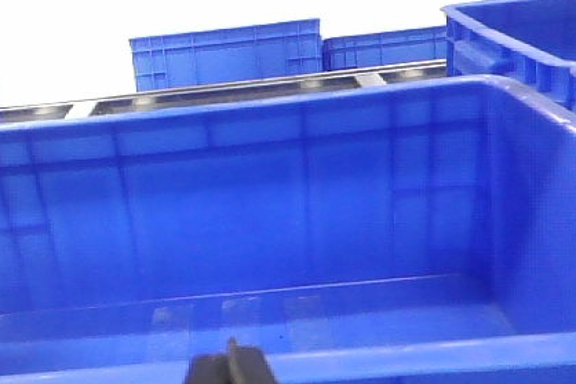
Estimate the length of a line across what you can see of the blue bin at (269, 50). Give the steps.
True size: about 43.3 cm
Edges: (134, 65), (320, 45)
Size in the image = sqrt((320 - 134)^2 + (65 - 45)^2) = 187 px
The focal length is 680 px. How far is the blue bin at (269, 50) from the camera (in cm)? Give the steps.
Depth = focal length * true size / size in the image = 680 * 43.3 / 187 = 157.5 cm
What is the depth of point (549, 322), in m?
0.42
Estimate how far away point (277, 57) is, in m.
1.57
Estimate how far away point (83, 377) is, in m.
0.22
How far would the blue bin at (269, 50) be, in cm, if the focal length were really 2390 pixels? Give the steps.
Depth = focal length * true size / size in the image = 2390 * 43.3 / 187 = 553.4 cm
